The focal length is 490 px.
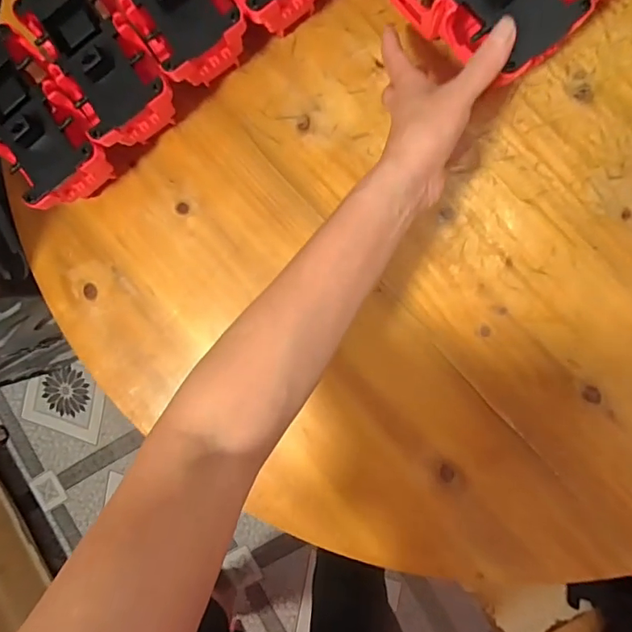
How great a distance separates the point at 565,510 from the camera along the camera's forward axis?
0.462 meters

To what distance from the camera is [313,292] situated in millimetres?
297

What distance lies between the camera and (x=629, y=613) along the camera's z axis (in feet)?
1.994

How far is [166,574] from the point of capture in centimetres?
21.0

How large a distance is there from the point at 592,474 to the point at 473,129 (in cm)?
32.5

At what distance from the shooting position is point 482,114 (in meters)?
0.445

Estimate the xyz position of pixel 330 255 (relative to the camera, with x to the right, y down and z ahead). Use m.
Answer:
(0.009, -0.038, 0.303)

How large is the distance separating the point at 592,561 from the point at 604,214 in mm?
308

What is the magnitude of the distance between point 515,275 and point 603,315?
0.264 ft

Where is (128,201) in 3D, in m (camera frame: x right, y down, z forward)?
(-0.194, -0.118, 0.485)

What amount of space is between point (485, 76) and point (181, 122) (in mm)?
290

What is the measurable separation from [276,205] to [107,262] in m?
0.187

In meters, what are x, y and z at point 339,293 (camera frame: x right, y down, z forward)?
(0.014, -0.014, 0.308)

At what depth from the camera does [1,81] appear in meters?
0.408

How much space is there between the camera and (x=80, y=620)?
183 mm

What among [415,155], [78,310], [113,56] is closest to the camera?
[415,155]

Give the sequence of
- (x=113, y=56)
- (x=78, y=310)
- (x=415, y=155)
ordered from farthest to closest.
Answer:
1. (x=78, y=310)
2. (x=113, y=56)
3. (x=415, y=155)

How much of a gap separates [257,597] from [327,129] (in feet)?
3.829

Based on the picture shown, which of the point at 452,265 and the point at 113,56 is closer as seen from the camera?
the point at 113,56

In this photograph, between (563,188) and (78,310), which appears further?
(78,310)

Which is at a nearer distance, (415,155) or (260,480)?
(415,155)

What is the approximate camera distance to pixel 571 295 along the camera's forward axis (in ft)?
1.485

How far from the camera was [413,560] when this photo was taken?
0.481 m
